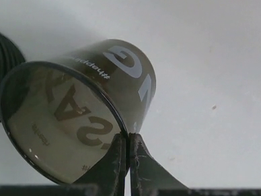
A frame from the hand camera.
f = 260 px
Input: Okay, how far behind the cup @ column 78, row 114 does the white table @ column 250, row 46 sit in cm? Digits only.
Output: 8.2
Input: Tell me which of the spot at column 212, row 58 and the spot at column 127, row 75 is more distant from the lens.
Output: spot at column 212, row 58
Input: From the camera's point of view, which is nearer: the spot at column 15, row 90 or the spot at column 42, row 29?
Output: spot at column 15, row 90
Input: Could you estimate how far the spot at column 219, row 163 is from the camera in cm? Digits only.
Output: 27.5
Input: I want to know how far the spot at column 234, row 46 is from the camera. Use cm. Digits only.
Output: 27.3
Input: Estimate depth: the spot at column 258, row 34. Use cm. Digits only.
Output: 27.5
